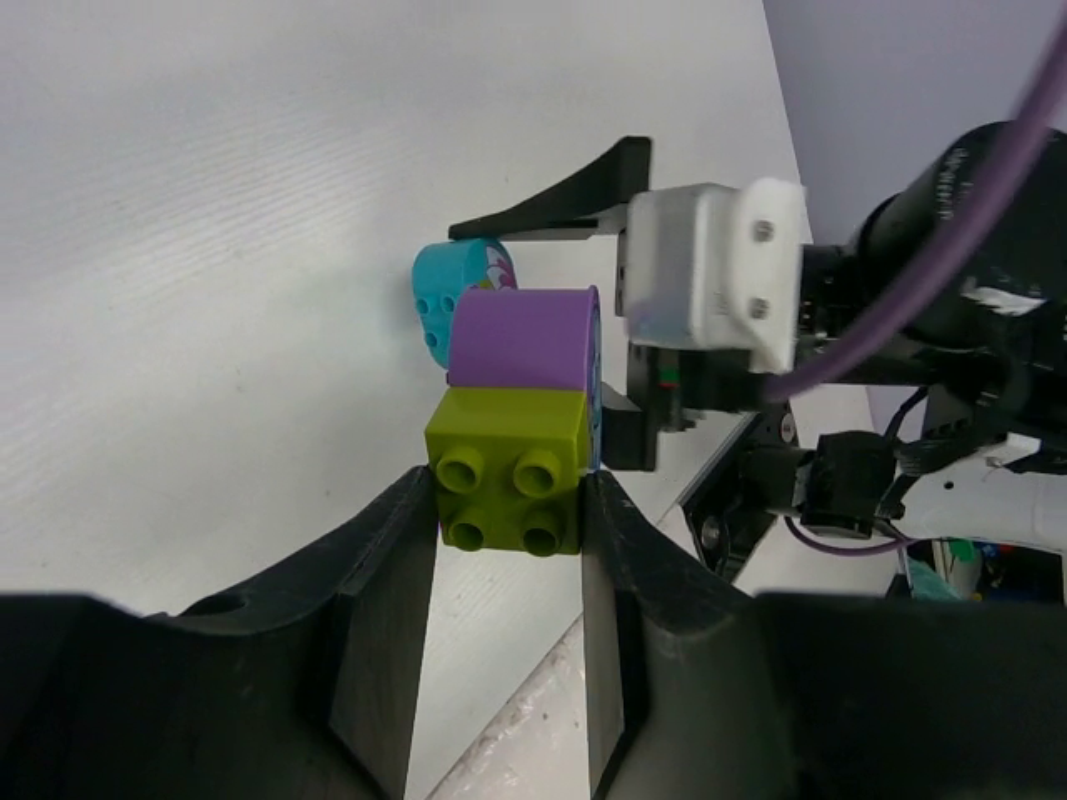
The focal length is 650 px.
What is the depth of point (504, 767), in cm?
42.0
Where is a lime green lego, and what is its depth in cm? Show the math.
Position in the image: (509, 449)
Endpoints: (503, 549), (508, 389)
Size in pixels = √((508 - 503)² + (549 - 389)²) = 160 px
Real size ≈ 3.5 cm
Depth = focal length · real size / size in pixels = 650 · 3.5 / 160 = 14.2 cm
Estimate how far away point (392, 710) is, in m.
0.101
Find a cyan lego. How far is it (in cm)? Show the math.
Position in the image: (450, 267)
Endpoints: (422, 322), (493, 241)
Size in pixels = √((493 - 422)² + (322 - 241)²) = 108 px
Real size ≈ 4.9 cm
Depth = focal length · real size / size in pixels = 650 · 4.9 / 108 = 29.5 cm
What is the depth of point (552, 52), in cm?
41.8
